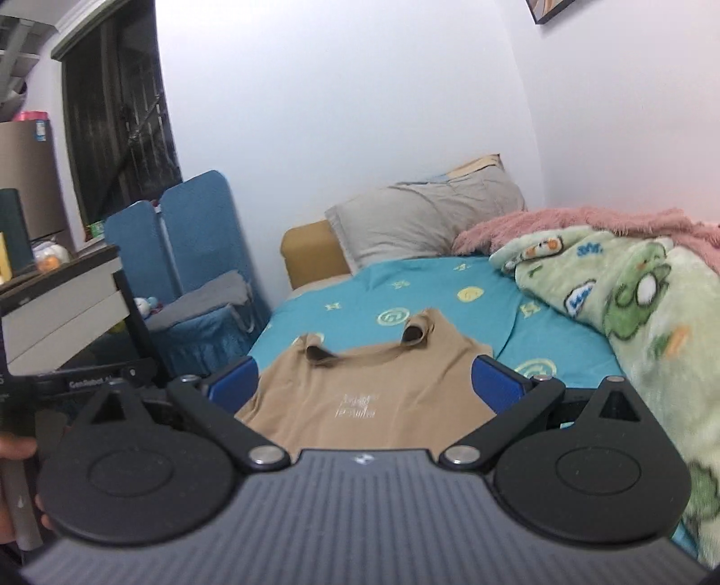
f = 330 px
How much more distant from the viewpoint is the surface at [275, 162] than the surface at [327, 426]? (Unit: cm) Return JSON.
Answer:
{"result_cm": 84.4}
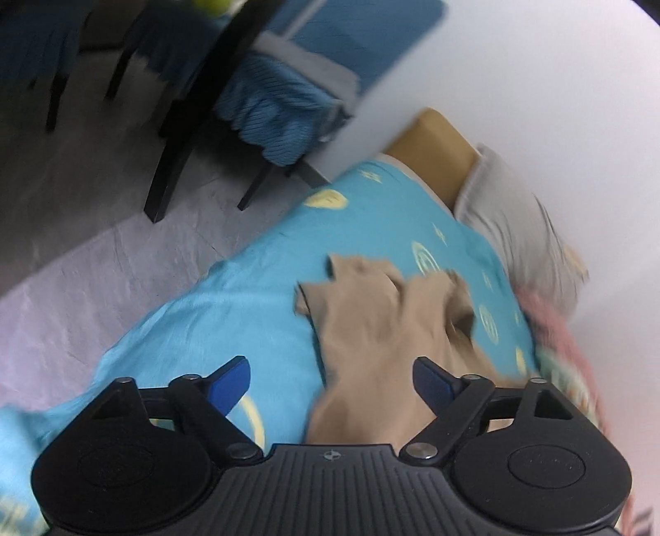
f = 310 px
How much more distant from the viewpoint is the surface at [210, 258] than the surface at [445, 261]? (Unit: cm) Return JSON.
Answer:
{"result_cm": 15.8}
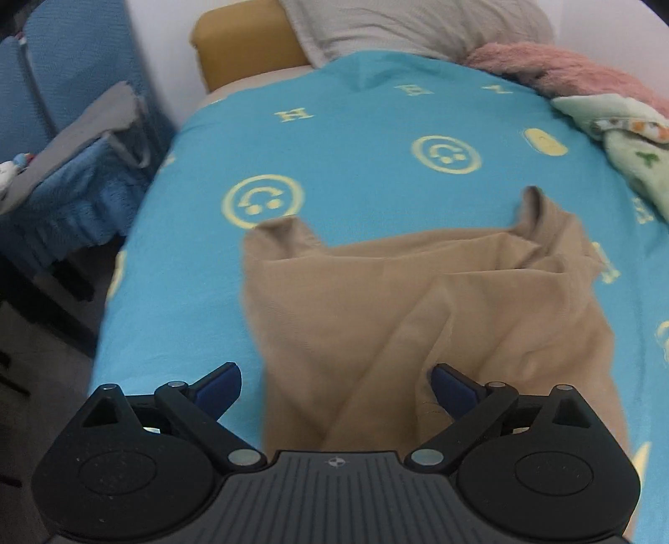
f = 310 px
How much more distant from the viewpoint is the surface at [110, 317] than the surface at [274, 432]? (Unit: cm) Return JSON.
Answer:
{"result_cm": 8.4}
